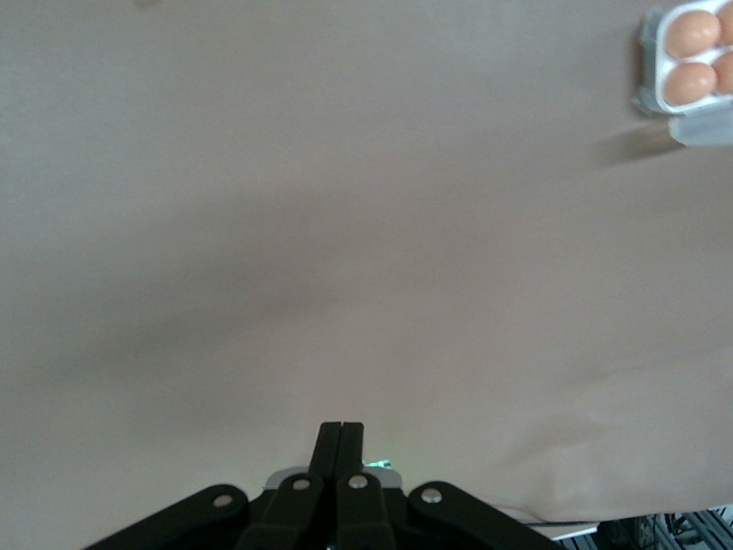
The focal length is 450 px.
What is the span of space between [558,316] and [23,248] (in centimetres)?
64.9

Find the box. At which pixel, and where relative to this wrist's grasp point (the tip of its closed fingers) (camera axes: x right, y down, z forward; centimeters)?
[690,71], offset (32.6, -26.8, 27.1)

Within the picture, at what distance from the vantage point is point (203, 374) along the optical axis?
0.578 meters

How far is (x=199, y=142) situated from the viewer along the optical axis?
0.466m

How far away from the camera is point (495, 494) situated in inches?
27.64

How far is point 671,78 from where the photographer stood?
0.444 meters

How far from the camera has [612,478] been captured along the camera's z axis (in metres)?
0.705

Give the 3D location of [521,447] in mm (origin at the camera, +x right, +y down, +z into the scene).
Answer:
(228, 252, 665)

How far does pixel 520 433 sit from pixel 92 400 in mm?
599

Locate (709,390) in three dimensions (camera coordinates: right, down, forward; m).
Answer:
(0.498, 0.162, 0.645)

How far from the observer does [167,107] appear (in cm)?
45.1

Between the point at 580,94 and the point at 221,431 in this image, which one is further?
the point at 221,431

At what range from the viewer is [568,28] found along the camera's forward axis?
1.467 ft

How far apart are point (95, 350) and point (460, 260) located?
0.469 metres

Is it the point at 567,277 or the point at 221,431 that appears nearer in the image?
the point at 567,277

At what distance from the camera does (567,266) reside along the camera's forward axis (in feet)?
1.810

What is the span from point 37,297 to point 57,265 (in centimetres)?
5.3

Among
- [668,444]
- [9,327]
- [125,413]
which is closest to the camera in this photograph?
[9,327]
